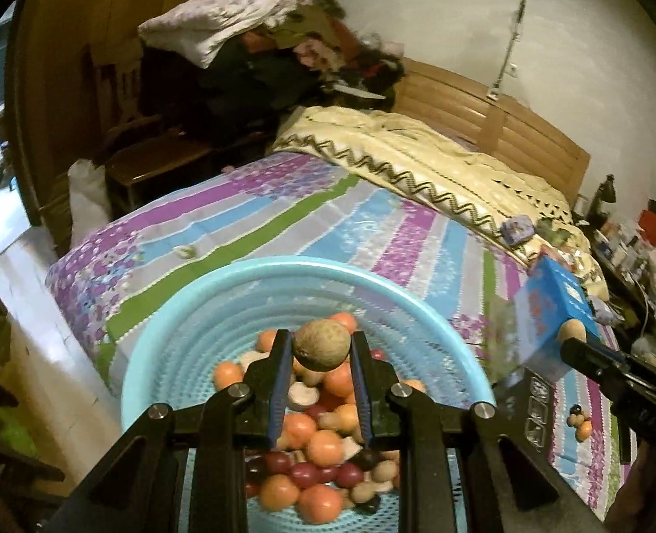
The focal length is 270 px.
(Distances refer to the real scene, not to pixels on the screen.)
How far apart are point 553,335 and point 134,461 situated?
0.392 metres

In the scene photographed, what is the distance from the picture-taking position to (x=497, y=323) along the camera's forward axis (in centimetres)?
43.1

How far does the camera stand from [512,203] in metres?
0.908

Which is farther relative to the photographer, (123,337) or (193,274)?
(193,274)

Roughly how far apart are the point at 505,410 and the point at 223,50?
1280 millimetres

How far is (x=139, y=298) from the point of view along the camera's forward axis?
32.2 cm

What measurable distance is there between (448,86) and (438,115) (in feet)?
0.778

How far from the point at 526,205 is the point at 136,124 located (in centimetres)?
178.4

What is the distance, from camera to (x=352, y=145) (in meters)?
0.880

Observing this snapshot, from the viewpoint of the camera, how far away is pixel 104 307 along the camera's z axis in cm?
29.4

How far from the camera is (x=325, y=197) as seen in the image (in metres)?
0.667

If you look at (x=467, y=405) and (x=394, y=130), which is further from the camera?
(x=394, y=130)

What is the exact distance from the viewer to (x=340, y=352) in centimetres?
10.8

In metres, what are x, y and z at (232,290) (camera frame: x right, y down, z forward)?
(-0.104, 0.026, 0.287)

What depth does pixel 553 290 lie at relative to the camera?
0.946 feet

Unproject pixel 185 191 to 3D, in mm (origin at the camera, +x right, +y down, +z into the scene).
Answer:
(-342, -182, 581)

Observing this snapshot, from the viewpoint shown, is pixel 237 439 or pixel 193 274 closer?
pixel 237 439
